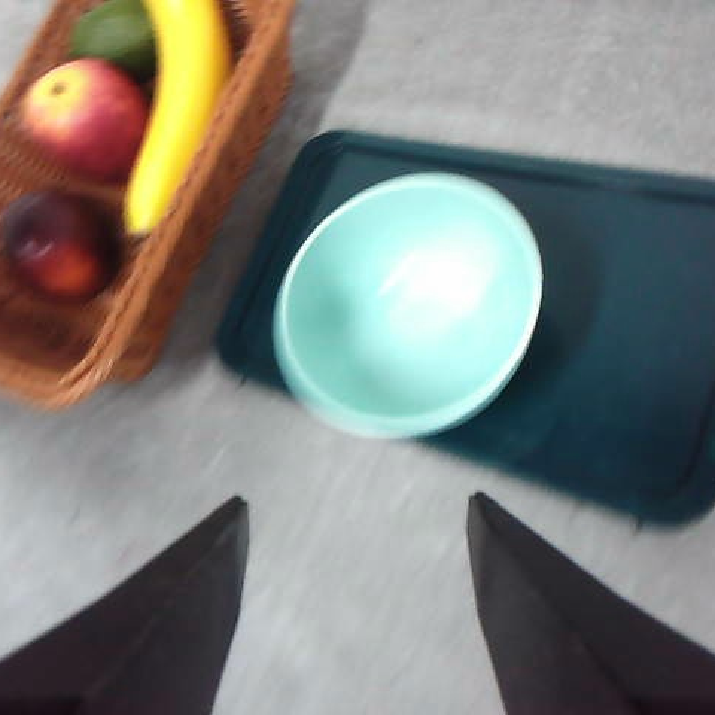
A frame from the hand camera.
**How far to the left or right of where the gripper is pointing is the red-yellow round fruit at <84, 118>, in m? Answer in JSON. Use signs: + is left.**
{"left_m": 0.165}

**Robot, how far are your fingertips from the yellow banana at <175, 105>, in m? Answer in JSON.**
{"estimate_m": 0.336}

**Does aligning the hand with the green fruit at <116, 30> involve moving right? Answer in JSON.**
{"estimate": false}

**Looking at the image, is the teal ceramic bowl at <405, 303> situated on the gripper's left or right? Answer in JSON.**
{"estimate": "right"}

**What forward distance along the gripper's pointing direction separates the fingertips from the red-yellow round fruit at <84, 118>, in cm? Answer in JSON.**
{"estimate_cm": 33.3}

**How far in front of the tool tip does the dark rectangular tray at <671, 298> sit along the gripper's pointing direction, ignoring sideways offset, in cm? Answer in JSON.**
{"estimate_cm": 19.6}

